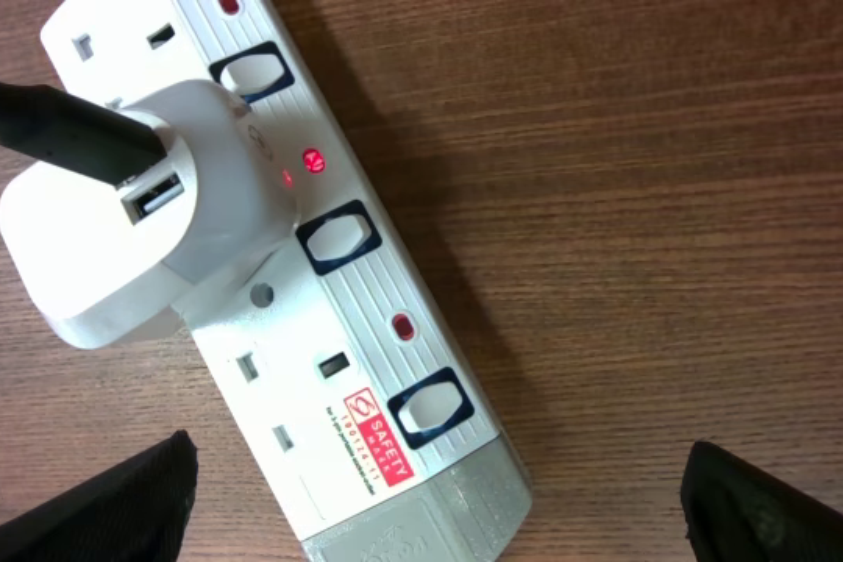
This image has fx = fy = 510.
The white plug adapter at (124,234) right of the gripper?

no

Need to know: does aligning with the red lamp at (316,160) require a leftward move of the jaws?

yes

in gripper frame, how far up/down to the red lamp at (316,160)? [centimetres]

up 4.2 cm

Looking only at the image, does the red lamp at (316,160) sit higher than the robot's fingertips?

yes

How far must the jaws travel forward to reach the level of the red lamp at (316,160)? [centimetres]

about 7.4 cm

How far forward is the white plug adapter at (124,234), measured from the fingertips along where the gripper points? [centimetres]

about 3.3 cm

